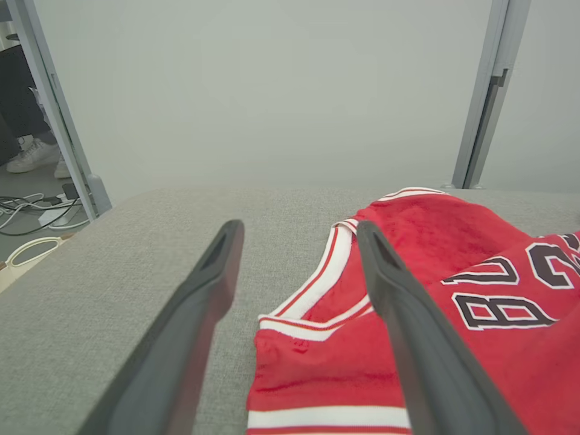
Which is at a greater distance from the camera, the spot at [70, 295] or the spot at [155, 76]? the spot at [155, 76]
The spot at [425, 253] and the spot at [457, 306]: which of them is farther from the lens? the spot at [425, 253]
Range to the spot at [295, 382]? approx. 17.7 cm
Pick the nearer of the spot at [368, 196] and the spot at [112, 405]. the spot at [112, 405]
